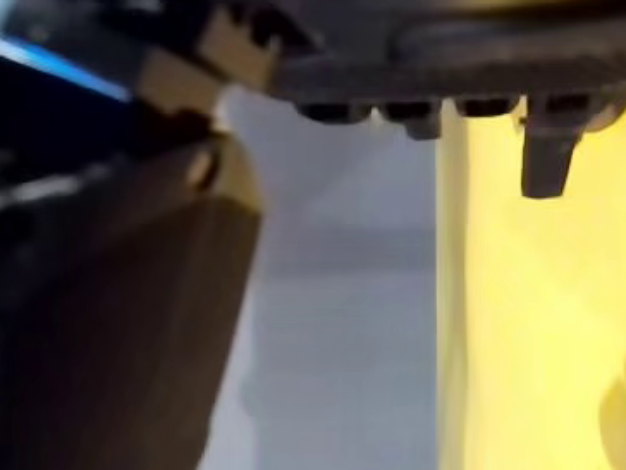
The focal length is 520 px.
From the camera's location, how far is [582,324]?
140 mm

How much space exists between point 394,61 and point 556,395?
139mm

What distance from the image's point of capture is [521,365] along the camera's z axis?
175 mm

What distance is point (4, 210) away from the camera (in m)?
0.044

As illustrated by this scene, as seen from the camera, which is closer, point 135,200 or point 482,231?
point 135,200

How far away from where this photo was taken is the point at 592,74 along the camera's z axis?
0.209 ft

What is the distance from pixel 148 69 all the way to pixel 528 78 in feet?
0.150

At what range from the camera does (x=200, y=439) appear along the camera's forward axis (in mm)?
78

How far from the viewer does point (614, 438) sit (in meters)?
0.136

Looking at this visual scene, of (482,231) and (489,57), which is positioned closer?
(489,57)

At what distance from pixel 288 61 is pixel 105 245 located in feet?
0.095

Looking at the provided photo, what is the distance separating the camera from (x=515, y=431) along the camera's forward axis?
0.628 feet

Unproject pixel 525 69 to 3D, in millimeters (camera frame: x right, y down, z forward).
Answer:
(27, -21, 62)

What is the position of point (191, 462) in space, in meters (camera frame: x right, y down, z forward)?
(-0.016, 0.031, 0.078)

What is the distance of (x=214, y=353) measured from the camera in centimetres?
7.3

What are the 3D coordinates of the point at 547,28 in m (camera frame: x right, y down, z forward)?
(0.025, -0.022, 0.053)

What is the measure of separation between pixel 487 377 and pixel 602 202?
0.339 feet

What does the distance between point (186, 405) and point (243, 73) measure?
4.3 centimetres

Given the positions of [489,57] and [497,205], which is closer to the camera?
[489,57]

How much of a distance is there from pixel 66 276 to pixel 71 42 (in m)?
0.023

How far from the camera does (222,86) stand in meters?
0.064
